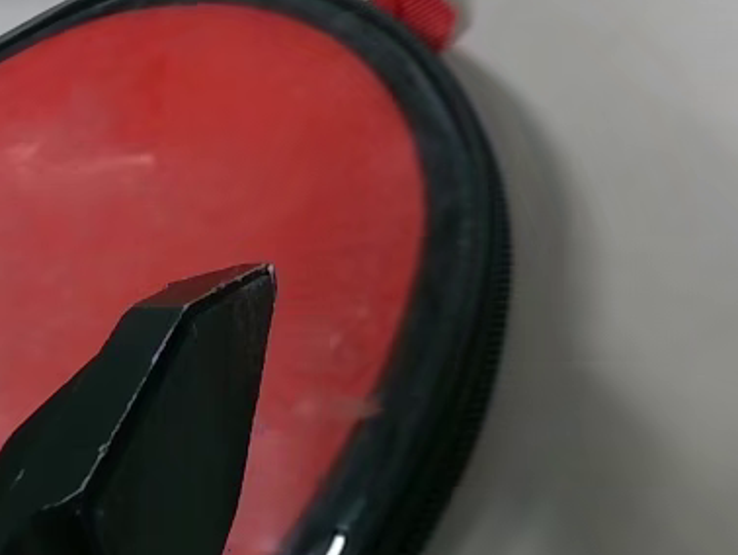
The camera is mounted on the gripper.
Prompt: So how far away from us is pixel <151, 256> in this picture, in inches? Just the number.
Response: 6.4

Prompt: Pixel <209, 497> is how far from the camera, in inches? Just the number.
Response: 3.2

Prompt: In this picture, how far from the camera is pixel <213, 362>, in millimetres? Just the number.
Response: 83

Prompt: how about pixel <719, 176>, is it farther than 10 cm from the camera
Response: Yep.

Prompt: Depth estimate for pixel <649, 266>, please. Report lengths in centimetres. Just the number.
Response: 14.0

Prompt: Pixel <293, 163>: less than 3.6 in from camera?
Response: Nope.

